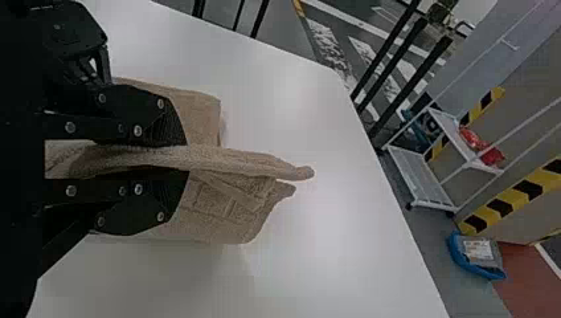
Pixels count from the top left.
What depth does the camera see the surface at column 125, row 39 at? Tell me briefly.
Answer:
0.50 m.
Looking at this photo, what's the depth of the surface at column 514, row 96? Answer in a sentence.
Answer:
Its depth is about 1.83 m.
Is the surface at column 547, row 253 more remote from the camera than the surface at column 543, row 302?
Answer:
Yes
